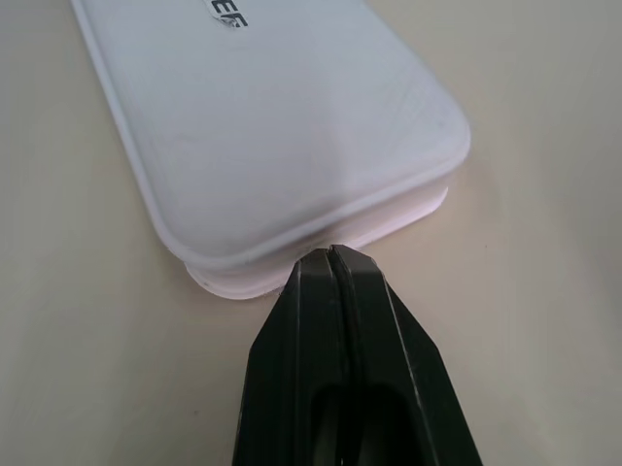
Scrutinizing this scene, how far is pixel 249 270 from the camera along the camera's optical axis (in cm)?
9.0

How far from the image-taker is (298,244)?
90mm

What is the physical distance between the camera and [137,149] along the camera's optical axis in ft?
0.32

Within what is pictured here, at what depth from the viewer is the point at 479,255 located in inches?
4.44

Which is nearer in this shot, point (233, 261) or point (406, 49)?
point (233, 261)

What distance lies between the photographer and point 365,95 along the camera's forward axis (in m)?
0.11

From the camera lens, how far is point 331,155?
9.6 centimetres

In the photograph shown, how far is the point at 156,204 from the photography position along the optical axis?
90 millimetres

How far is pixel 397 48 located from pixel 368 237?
0.06m

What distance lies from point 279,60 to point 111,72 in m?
0.05

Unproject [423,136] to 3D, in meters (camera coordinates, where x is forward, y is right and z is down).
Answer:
(0.100, 0.031, -0.025)

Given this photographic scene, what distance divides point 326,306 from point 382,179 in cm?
4.1

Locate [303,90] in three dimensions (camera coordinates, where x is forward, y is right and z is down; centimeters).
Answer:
(10.5, -0.1, -3.9)

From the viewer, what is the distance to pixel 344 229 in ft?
0.32

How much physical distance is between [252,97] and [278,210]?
3.7 centimetres

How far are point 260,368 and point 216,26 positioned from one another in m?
0.11

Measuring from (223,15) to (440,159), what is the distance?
8.2 cm

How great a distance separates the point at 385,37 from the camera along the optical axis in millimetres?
118

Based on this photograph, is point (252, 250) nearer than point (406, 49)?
Yes

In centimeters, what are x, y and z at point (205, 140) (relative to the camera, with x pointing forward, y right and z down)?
(9.8, -2.6, -2.4)
